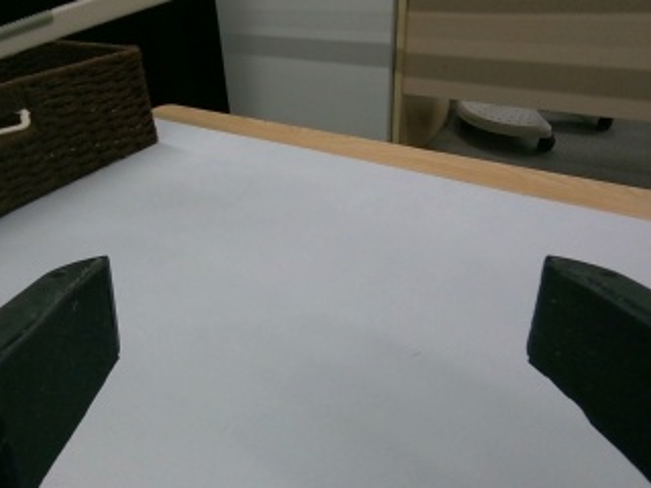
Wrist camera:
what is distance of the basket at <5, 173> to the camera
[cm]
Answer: That's 40.9 cm.
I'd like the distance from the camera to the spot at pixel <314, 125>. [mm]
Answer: Roughly 1722 mm from the viewpoint.
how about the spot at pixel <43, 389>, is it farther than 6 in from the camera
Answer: no
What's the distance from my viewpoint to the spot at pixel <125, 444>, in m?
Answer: The depth is 0.227 m.
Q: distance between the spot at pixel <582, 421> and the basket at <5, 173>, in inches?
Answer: That's roughly 19.9 in.
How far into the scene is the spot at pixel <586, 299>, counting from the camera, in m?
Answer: It's roughly 0.080 m from the lens.
